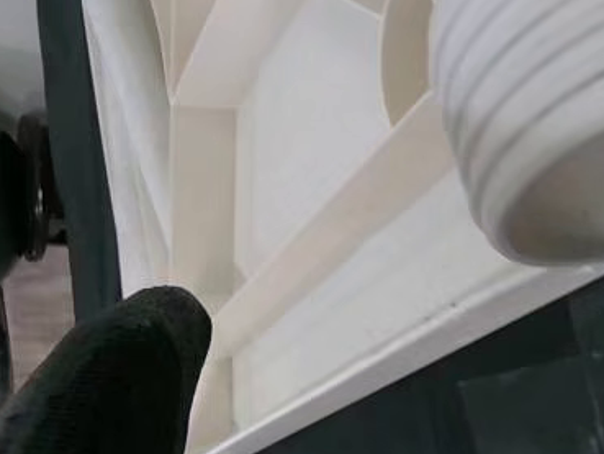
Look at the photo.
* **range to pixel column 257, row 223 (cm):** 31.9
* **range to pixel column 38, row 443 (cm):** 6.5
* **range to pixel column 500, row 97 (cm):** 7.5
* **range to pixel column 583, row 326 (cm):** 17.3
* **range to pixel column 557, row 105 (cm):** 6.9
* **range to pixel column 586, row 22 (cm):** 6.8
